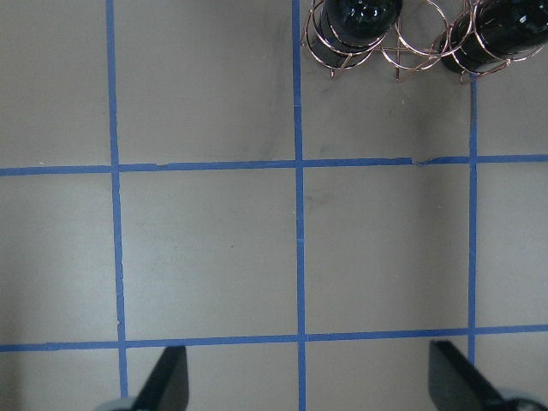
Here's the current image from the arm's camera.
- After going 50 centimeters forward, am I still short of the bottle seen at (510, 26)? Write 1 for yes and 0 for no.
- 0
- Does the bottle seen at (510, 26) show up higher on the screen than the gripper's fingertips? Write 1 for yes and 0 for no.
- 1.
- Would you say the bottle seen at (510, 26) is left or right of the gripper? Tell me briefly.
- Relative to the end effector, the bottle seen at (510, 26) falls on the right.
